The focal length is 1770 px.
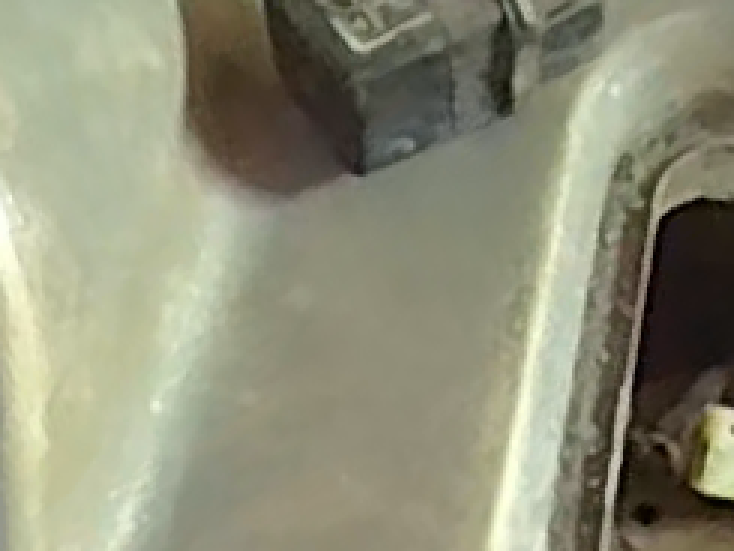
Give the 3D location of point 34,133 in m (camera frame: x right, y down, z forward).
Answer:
(-0.052, -0.022, 0.273)

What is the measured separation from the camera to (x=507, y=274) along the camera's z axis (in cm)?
32.3

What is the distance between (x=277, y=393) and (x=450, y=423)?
0.031 meters

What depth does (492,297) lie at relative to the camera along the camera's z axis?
0.320m

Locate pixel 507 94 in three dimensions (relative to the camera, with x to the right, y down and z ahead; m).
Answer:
(0.026, -0.034, 0.327)

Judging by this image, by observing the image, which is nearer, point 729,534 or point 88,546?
point 88,546

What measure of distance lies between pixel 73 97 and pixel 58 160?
0.044ft

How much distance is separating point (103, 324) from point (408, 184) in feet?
0.238

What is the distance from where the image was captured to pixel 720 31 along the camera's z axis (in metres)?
0.353

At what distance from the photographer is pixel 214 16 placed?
0.338 m

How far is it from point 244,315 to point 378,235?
0.031m

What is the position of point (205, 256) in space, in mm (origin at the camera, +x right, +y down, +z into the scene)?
(-29, -4, 321)

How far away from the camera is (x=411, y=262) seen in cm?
32.4

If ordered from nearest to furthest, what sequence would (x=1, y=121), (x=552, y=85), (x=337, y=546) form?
(x=1, y=121) → (x=337, y=546) → (x=552, y=85)

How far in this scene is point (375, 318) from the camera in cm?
31.8

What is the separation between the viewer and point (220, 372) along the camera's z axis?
0.311 m

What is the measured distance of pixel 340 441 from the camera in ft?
1.000

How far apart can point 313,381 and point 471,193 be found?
0.165 feet

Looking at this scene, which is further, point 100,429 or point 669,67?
point 669,67

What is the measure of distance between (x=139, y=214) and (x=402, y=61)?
0.054 m

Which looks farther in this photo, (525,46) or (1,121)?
(525,46)

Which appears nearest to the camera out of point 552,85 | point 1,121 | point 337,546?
point 1,121

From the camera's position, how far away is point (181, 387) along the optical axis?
12.12 inches
